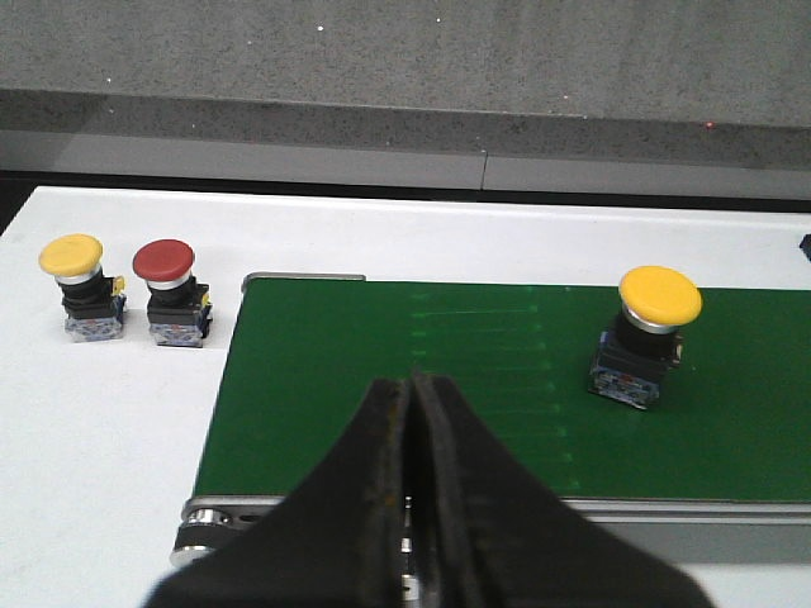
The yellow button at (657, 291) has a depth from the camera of 31.6 centimetres.
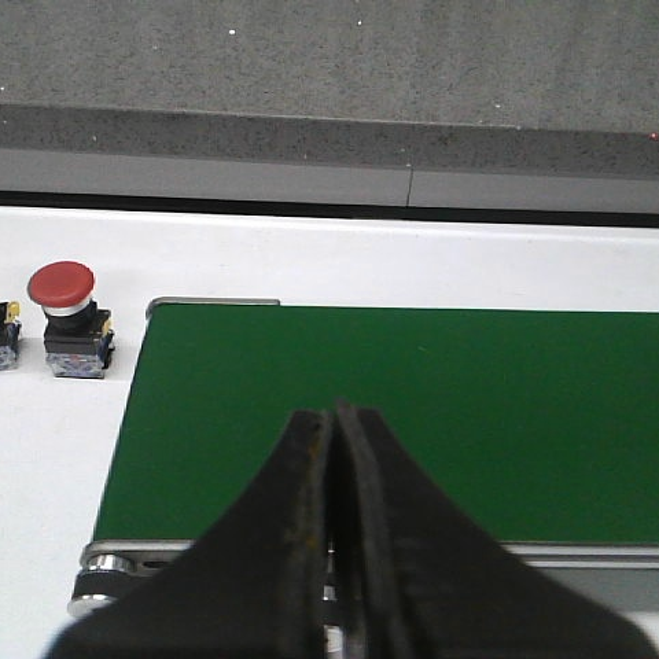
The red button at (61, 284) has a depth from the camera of 40.7 centimetres.
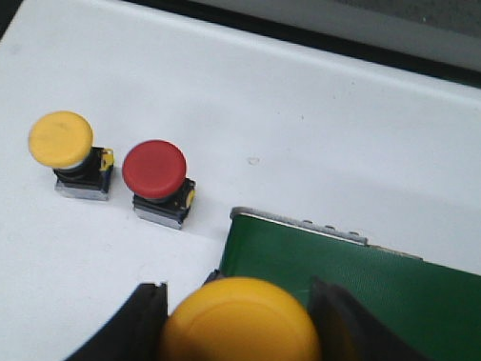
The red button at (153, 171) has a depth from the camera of 27.5 centimetres.
